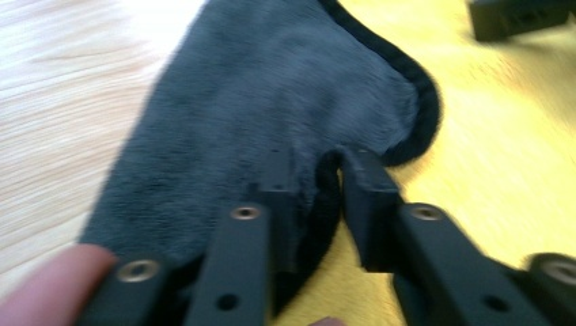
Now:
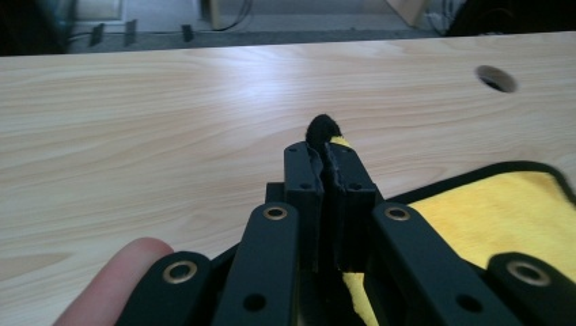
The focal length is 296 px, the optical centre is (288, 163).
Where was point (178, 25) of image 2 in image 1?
out of view
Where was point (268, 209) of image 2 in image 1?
on the gripper
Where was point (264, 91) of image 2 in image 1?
out of view
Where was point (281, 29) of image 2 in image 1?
out of view
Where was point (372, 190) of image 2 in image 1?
on the gripper
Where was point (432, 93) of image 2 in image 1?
out of view
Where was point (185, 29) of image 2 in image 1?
out of view
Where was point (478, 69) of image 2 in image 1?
out of view
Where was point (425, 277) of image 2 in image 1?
on the gripper
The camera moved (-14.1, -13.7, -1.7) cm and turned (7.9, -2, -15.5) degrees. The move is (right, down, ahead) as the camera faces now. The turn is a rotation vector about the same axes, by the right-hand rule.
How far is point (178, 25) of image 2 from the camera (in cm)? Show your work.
In image 1: out of view, so can't triangulate
Depth: about 145.6 cm
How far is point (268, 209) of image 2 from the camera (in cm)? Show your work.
In image 1: it moves with the camera, so can't triangulate
Depth: about 7.5 cm
